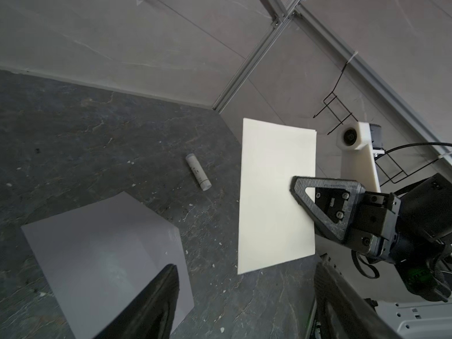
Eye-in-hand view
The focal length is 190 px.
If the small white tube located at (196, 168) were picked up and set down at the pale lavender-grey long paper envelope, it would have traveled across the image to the left.
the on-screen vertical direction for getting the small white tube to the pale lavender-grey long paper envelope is down
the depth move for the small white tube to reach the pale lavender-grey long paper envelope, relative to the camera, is closer
